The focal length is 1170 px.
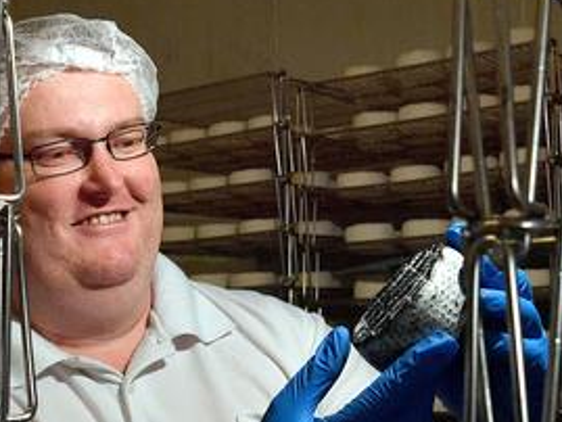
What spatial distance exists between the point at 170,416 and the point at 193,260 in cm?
310

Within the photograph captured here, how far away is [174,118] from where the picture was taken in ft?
15.8

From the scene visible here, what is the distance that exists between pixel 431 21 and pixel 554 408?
3745mm

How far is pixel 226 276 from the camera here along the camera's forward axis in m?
4.23

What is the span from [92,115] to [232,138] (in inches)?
94.5

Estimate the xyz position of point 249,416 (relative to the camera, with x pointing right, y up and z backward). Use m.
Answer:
(-0.05, -0.32, -1.79)

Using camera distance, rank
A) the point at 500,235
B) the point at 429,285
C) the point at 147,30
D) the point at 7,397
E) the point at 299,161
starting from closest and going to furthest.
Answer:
1. the point at 500,235
2. the point at 7,397
3. the point at 429,285
4. the point at 299,161
5. the point at 147,30

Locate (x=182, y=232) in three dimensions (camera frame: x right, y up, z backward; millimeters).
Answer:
(-364, -82, -4324)

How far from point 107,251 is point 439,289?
1.75ft

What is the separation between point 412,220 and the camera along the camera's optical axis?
4013 mm

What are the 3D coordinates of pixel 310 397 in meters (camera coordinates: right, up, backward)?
(0.03, -0.21, -1.30)

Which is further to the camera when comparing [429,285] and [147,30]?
[147,30]

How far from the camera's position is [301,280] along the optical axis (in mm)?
3968

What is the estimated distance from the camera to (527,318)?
47.5 inches

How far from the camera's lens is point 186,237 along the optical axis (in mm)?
4324

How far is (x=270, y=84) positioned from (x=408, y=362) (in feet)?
9.67

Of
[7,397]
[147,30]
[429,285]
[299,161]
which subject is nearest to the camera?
[7,397]

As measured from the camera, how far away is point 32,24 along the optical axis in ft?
6.29

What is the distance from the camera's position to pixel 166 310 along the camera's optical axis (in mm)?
1887

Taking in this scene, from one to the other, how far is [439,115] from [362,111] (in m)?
0.57

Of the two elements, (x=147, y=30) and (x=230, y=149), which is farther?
(x=147, y=30)

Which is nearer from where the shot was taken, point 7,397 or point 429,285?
point 7,397

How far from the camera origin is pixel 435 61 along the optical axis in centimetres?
377
